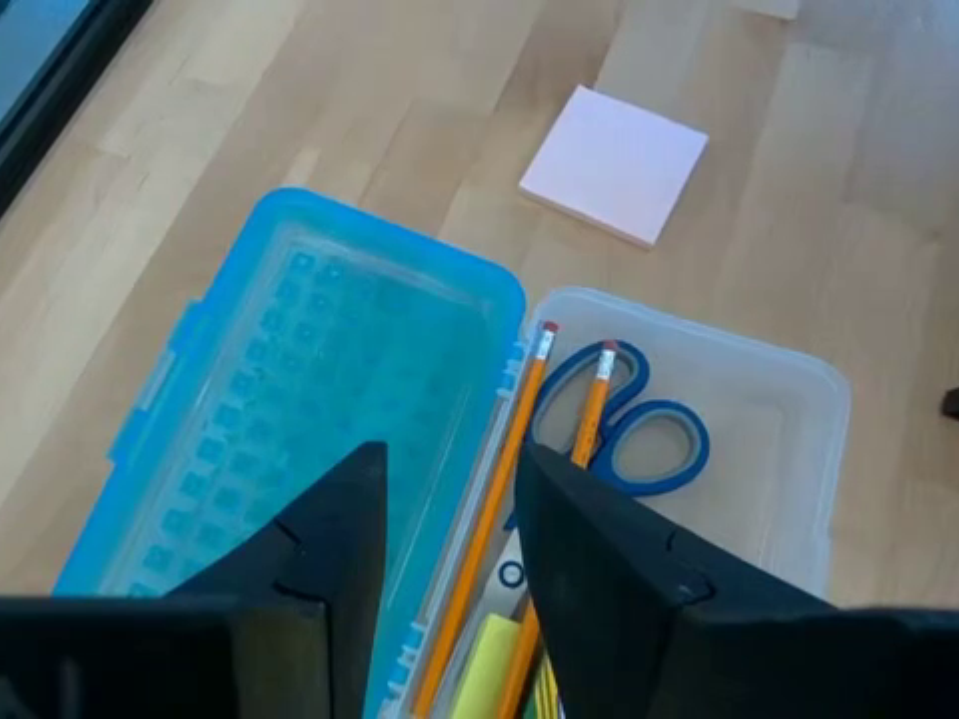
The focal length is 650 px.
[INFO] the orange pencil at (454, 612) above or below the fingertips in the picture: Below.
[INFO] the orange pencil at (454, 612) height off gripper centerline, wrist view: 13.2 centimetres down.
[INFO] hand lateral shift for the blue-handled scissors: 9.1 centimetres to the right.
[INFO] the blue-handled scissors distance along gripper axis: 16.8 centimetres.
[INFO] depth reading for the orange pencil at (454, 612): 26.8 centimetres.
